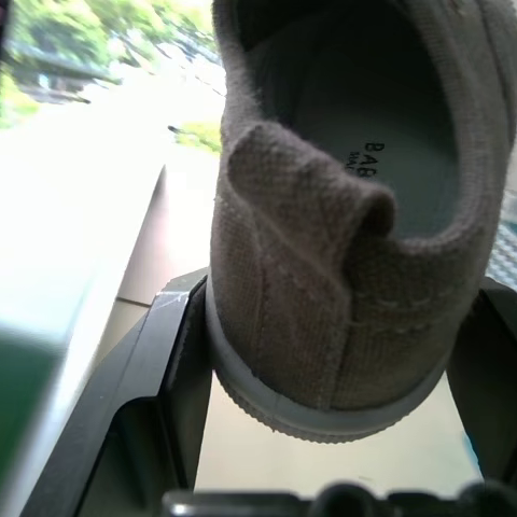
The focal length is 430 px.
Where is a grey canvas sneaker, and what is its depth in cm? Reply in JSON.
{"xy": [305, 311], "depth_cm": 5.7}
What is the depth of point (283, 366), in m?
0.063
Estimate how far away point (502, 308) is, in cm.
7.4
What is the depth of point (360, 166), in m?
0.095
